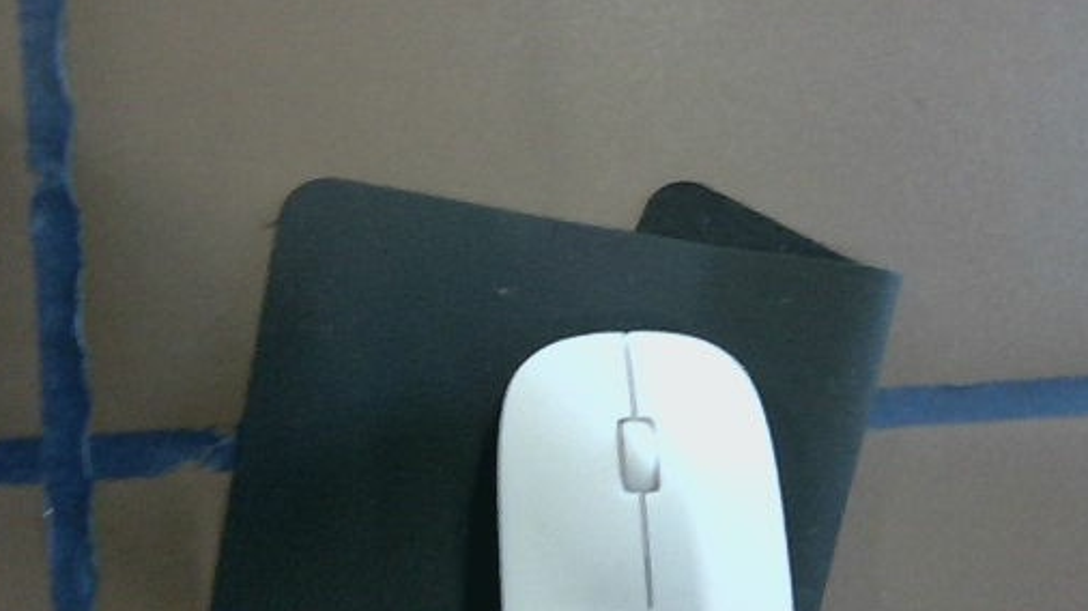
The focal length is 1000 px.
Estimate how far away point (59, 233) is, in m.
0.22
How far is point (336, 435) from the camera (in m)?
0.22
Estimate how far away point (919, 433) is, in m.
0.25
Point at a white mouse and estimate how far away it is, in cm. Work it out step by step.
Location: (648, 588)
Edges: (501, 595), (789, 582)
Apparent size = sqrt((789 - 501)^2 + (595 - 582)^2) = 288 px
Physical size ≈ 5.9 cm
Depth = focal length * physical size / apparent size = 1000 * 5.9 / 288 = 20.5 cm
